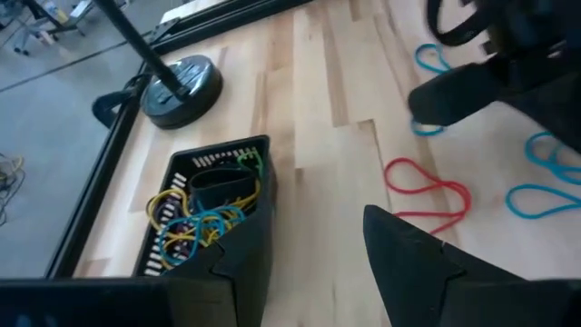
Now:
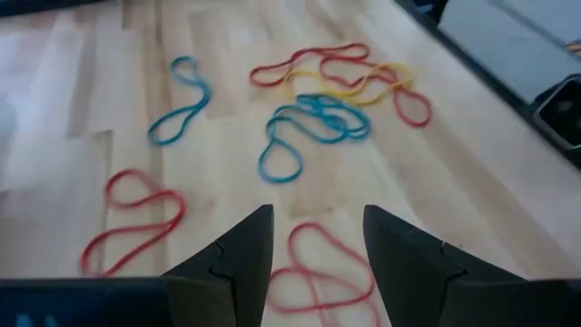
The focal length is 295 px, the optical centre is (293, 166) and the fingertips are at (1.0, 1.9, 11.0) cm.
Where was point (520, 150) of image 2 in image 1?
out of view
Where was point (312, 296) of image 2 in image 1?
out of view
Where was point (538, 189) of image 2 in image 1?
out of view
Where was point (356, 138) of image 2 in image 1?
out of view
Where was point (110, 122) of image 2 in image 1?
[369, 112]
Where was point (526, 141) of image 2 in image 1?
out of view
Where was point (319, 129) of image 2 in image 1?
out of view
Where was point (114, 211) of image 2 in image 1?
[397, 195]
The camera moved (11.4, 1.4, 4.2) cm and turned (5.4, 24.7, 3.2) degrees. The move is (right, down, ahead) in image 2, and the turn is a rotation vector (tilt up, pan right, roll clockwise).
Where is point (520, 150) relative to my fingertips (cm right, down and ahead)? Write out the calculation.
Same point in image 1: out of view, so can't triangulate
Depth by eye ≈ 24.4 cm
Right of the camera ≈ 19.1 cm
Down from the camera ≈ -1.3 cm
From the fingertips = (right, down, depth) − fingertips = (19.1, -1.3, 24.4) − (1.0, 1.9, 11.0) = (18.1, -3.2, 13.4) cm
Would closing now pinch that exact spot? no
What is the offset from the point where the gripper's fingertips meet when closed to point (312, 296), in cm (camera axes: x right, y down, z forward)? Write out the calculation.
Same point in image 1: out of view, so can't triangulate
Depth by eye ≈ 18.3 cm
Right of the camera = (x − centre x) × depth ÷ focal length = (312 − 293) × 18.3 ÷ 295 = 1.2 cm
Down from the camera = (y − centre y) × depth ÷ focal length = (296 − 166) × 18.3 ÷ 295 = 8.1 cm
From the fingertips = (right, down, depth) − fingertips = (1.2, 8.1, 18.3) − (1.0, 1.9, 11.0) = (0.2, 6.2, 7.3) cm
Would closing now pinch that exact spot? no
